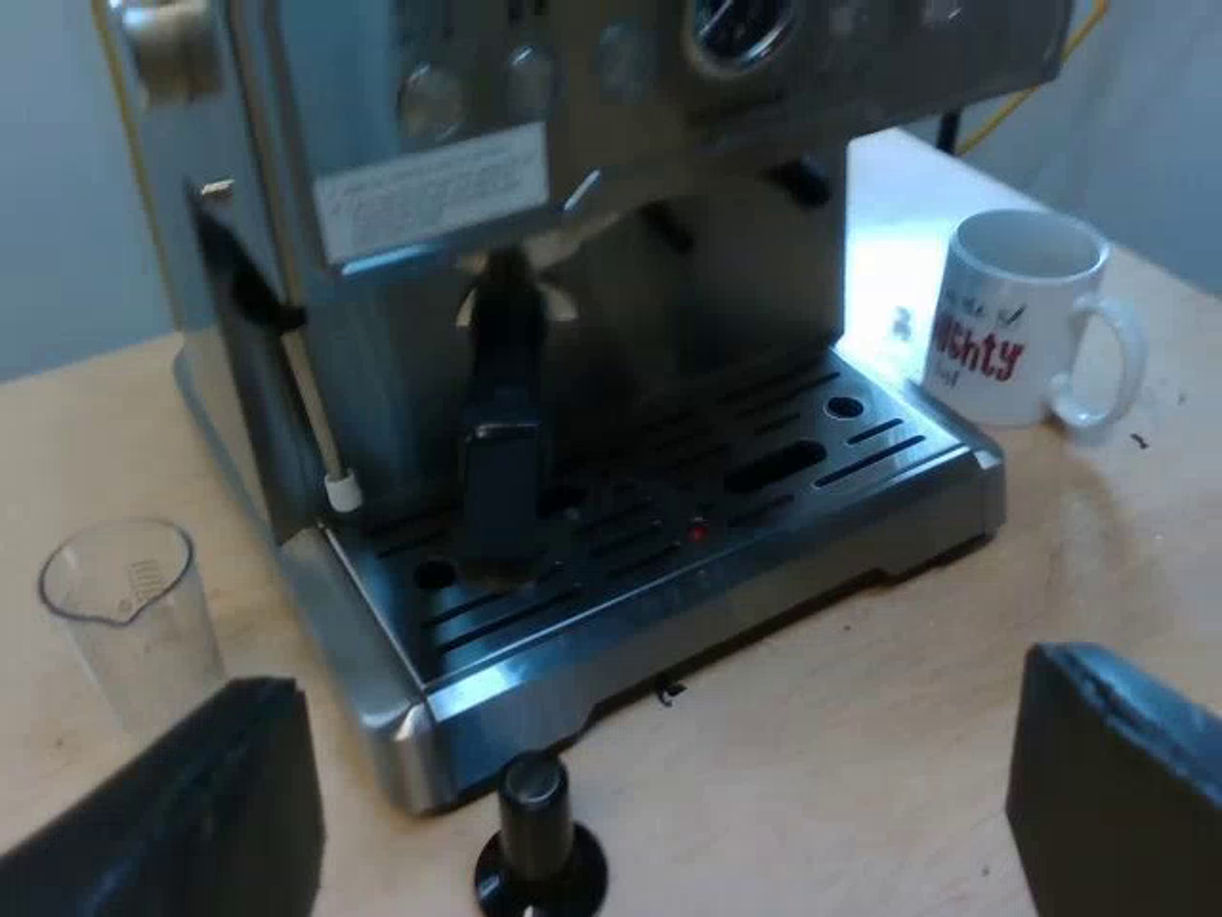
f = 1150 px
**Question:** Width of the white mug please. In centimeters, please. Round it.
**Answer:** Approx. 11 cm.

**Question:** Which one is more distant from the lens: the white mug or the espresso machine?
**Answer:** The white mug.

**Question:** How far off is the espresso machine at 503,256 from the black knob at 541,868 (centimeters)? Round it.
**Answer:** Approx. 21 cm.

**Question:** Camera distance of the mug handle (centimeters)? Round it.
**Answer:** Approx. 59 cm.

